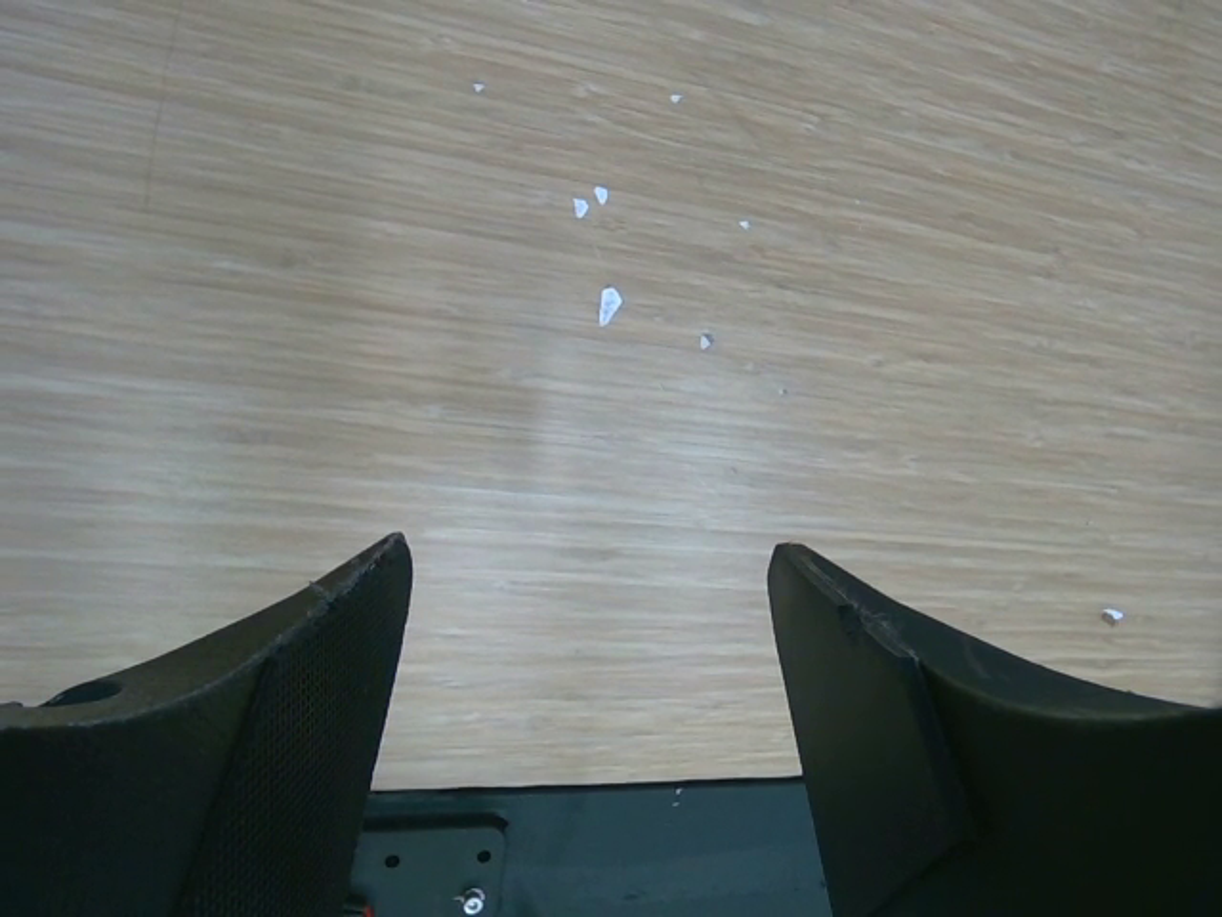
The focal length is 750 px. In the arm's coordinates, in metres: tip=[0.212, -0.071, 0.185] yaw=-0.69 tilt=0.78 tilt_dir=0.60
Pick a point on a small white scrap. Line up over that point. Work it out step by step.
Small white scrap: at (613, 300)
Going straight down, the gripper lands at: (491, 451)
Error right in the image ≈ 0.054 m
Error up in the image ≈ 0.062 m
Image right, in the arm's axes = (cos(yaw), sin(yaw)) = (cos(-0.69), sin(-0.69)) = (0.771, -0.637)
Image up, in the arm's axes = (-sin(yaw), cos(yaw)) = (0.637, 0.771)
Move = error right × image right + error up × image up = 0.054 × (0.771, -0.637) + 0.062 × (0.637, 0.771) = (0.081, 0.013) m
New position = tip + move = (0.212, -0.071) + (0.081, 0.013) = (0.293, -0.058) m
Distance to move = √(0.081² + 0.013²) = 0.082 m
Lined up to begin with (within 0.02 m)? 0.082 ≥ 0.02, so no
